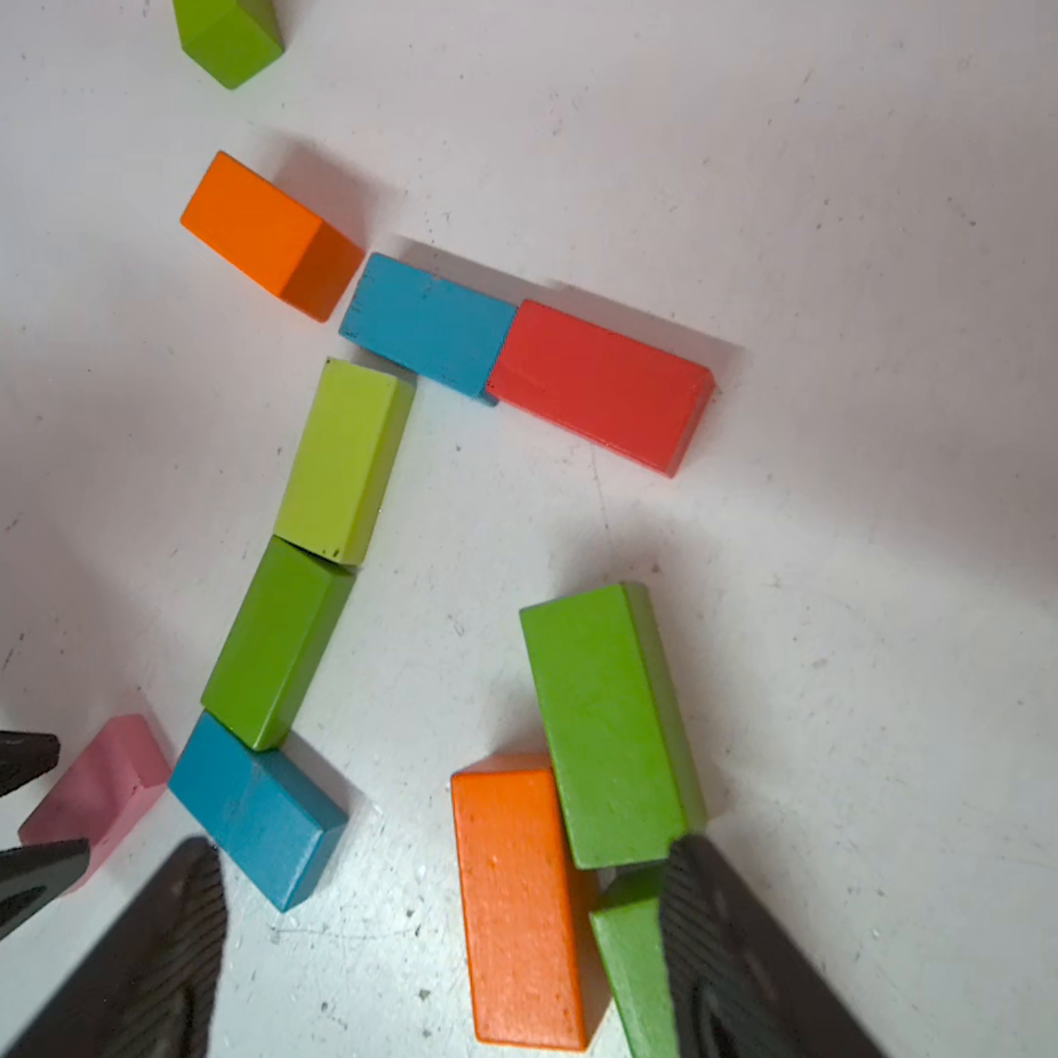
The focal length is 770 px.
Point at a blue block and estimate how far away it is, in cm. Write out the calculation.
Position in the image: (270, 816)
Edge pixels: (189, 739), (321, 872)
Size in pixels = √((321 − 189)² + (872 − 739)²) = 187 px
Real size ≈ 6.2 cm
Distance = focal length × real size ÷ size in pixels = 770 × 6.2 ÷ 187 = 25.5 cm
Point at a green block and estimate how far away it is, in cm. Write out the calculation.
Position in the image: (627, 782)
Edge pixels: (549, 743), (678, 712)
Size in pixels = √((678 − 549)² + (743 − 712)²) = 133 px
Real size ≈ 3.3 cm
Distance = focal length × real size ÷ size in pixels = 770 × 3.3 ÷ 133 = 19.1 cm
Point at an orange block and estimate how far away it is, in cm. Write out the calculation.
Position in the image: (528, 896)
Edge pixels: (463, 910), (591, 898)
Size in pixels = √((591 − 463)² + (910 − 898)²) = 129 px
Real size ≈ 3.3 cm
Distance = focal length × real size ÷ size in pixels = 770 × 3.3 ÷ 129 = 19.7 cm
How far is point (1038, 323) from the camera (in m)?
0.191
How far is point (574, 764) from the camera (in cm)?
19.2
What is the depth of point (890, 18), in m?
0.218
